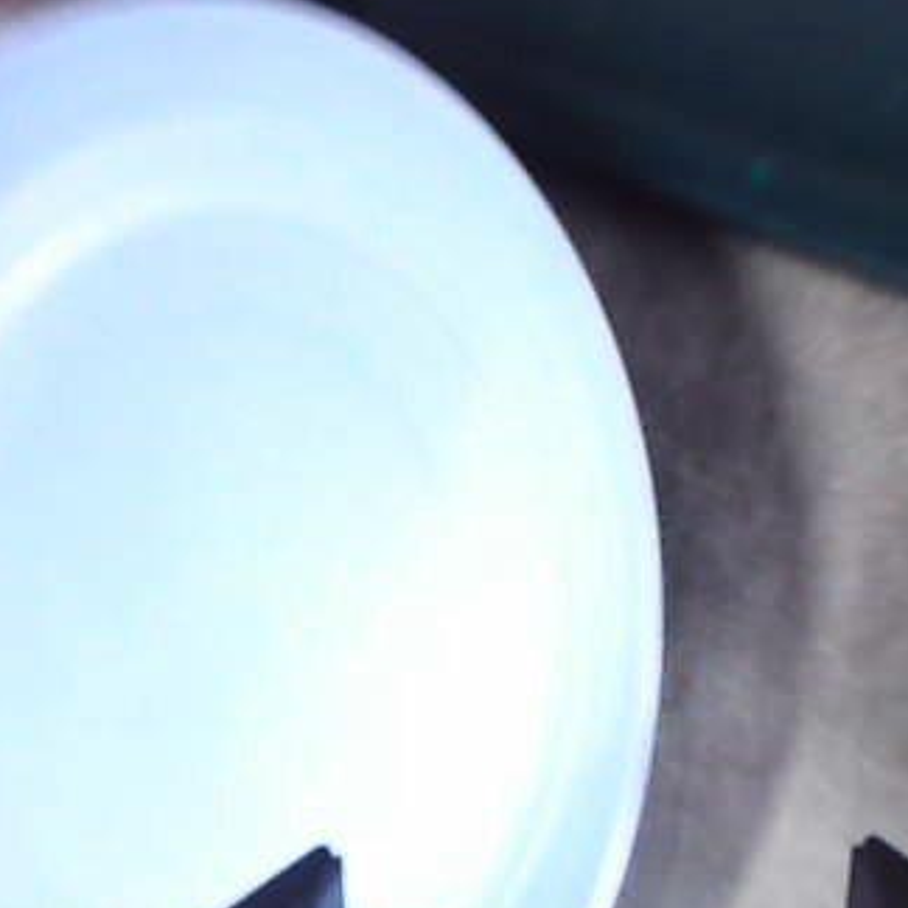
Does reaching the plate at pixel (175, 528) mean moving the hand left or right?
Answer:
Left.
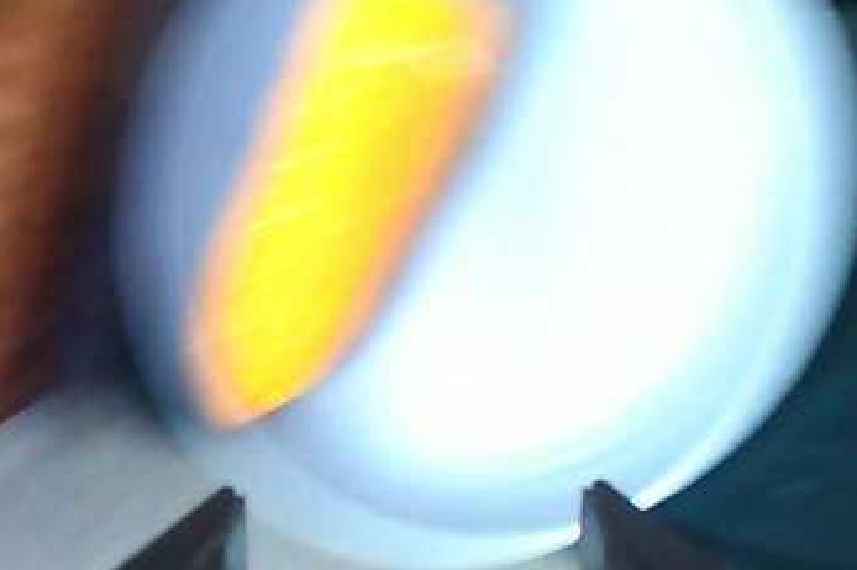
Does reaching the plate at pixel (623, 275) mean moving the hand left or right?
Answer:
Right.
